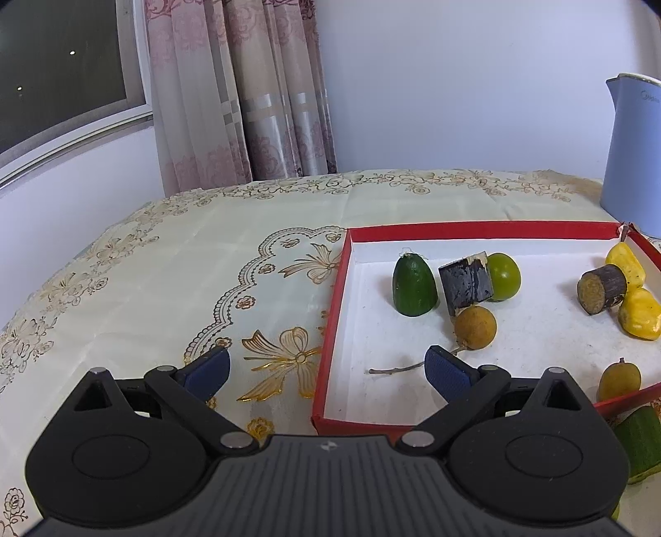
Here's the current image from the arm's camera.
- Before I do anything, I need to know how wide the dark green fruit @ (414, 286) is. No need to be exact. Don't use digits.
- Three centimetres
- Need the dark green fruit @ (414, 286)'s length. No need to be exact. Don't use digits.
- Four centimetres
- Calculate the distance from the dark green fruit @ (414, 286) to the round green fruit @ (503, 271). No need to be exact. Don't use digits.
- Seven centimetres
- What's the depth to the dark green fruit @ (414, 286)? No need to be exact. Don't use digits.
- Twenty centimetres
